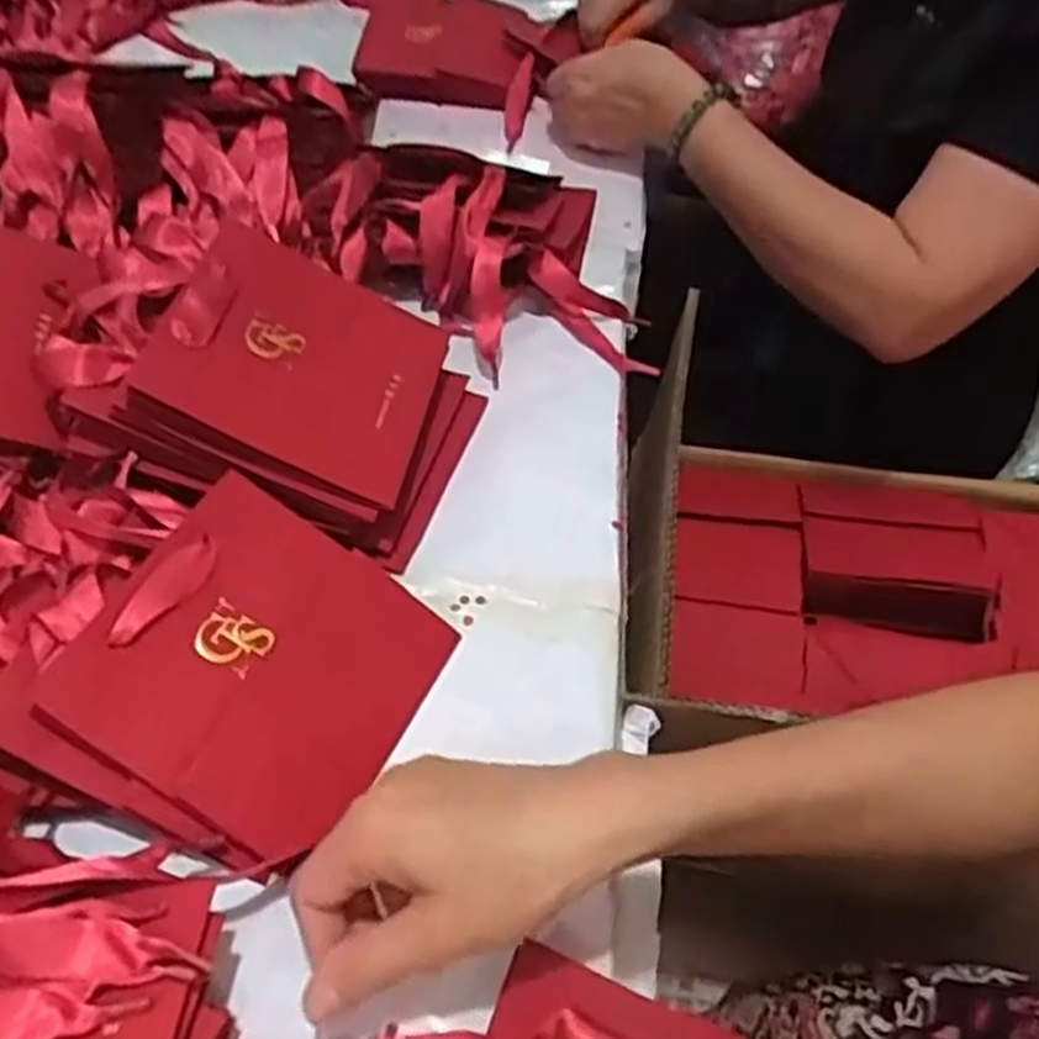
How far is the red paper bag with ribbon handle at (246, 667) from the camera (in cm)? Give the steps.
Opposite edges: (126, 583), (387, 759)
Physical size ≈ 14.3 cm
Size in the image = √((387 - 126)² + (759 - 583)²) = 315 px
Focal length ≈ 990 px
Depth = focal length × physical size / size in the image = 990 × 14.3 / 315 = 44.9 cm
